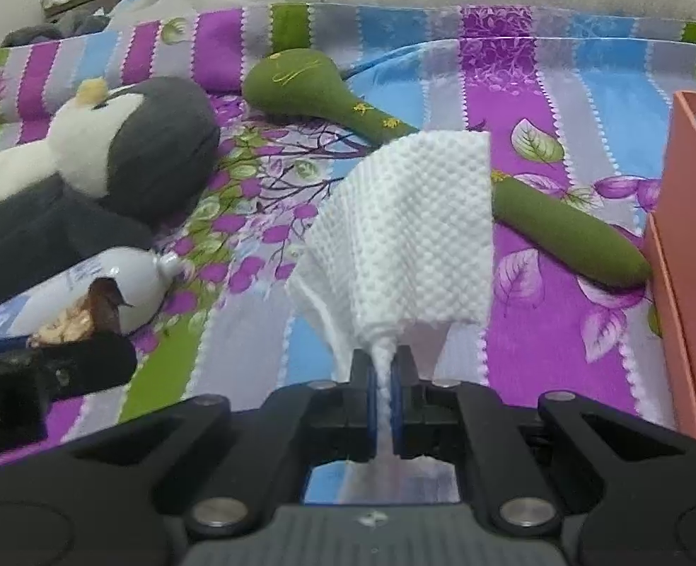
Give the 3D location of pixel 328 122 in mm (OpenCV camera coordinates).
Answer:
(-19, -150, 475)

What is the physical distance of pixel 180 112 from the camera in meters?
0.388

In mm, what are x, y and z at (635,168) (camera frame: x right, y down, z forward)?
(225, -86, 359)

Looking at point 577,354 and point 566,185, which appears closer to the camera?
point 577,354

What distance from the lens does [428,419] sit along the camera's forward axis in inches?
3.79

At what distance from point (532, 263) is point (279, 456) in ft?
0.913

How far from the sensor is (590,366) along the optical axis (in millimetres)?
259

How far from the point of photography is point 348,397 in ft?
0.344

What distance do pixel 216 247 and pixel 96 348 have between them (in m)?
0.234

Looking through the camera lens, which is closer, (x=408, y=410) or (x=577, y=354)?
(x=408, y=410)

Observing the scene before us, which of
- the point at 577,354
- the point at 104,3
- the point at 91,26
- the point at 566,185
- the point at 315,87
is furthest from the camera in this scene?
the point at 104,3

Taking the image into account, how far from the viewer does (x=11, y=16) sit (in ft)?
4.205

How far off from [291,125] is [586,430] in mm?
471

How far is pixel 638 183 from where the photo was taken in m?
0.335

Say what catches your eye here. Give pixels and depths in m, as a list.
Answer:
- white cloth (410, 237): 0.146 m

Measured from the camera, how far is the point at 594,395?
245 mm

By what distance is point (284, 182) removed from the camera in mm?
426

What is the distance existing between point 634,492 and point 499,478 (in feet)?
0.061
